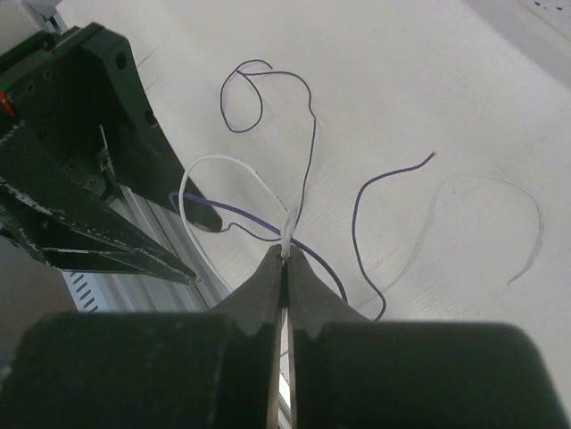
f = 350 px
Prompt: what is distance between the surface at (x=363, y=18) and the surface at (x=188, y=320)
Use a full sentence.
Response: The estimated distance from the surface at (x=188, y=320) to the surface at (x=363, y=18) is 41.8 cm.

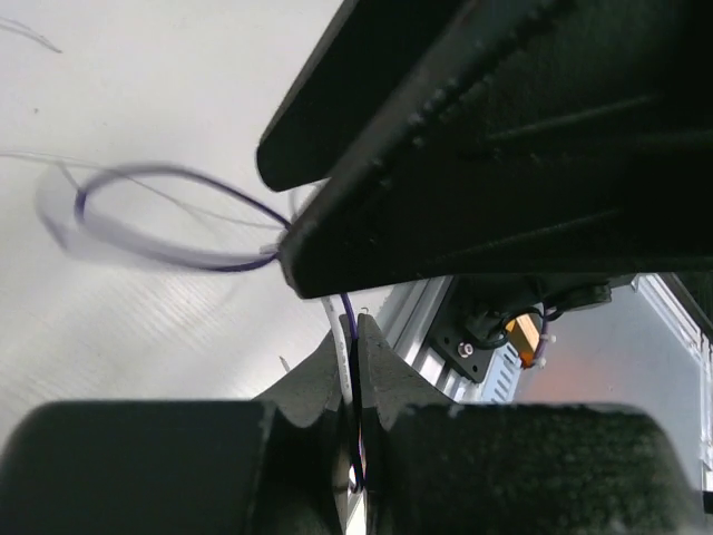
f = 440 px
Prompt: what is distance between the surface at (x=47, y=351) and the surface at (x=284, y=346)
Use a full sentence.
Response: The estimated distance from the surface at (x=284, y=346) to the surface at (x=47, y=351) is 13.5 cm.

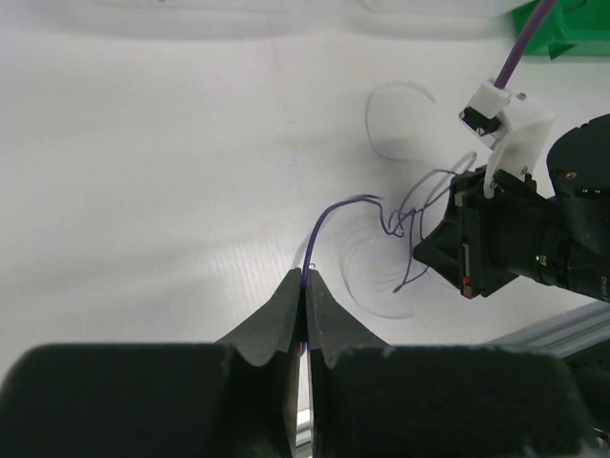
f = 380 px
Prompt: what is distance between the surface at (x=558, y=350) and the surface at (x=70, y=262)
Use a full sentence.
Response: The estimated distance from the surface at (x=70, y=262) to the surface at (x=558, y=350) is 51.2 cm.

